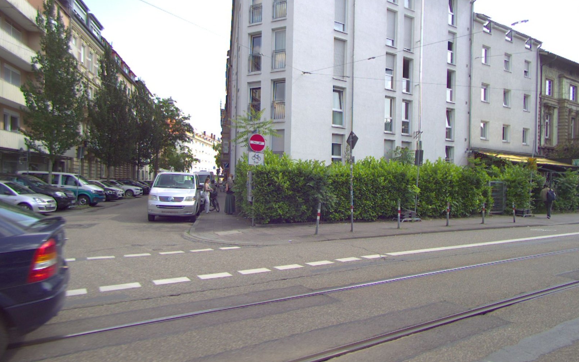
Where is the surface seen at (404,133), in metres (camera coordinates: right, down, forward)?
(7.66, -3.02, 24.27)

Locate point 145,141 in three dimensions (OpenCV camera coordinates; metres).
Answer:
(-16.35, -4.35, 39.80)

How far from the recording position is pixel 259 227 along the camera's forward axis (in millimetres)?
10990

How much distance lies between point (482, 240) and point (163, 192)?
1055 cm

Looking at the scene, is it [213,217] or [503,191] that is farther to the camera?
[503,191]

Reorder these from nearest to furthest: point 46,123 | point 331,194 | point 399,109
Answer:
point 331,194, point 46,123, point 399,109

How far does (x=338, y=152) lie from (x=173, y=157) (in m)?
46.7

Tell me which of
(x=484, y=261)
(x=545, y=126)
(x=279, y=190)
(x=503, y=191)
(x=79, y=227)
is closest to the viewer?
(x=79, y=227)

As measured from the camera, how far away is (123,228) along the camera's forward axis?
10.3 feet

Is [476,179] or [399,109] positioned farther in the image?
[399,109]

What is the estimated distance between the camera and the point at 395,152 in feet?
78.4

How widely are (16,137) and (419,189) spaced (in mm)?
23973

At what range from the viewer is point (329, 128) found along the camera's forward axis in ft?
68.1

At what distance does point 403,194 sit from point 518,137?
76.0 feet

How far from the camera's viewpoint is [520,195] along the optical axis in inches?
812

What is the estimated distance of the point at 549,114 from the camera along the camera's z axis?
35.8 m

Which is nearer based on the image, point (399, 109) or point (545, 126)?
point (399, 109)

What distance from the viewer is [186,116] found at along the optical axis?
52.0 m

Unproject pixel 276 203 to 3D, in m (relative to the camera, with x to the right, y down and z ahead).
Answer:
(-0.43, 0.74, 12.02)

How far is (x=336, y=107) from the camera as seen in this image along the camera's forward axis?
69.9 ft

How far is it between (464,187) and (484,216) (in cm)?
163

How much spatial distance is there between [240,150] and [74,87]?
32.9ft

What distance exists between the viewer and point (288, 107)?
63.3ft
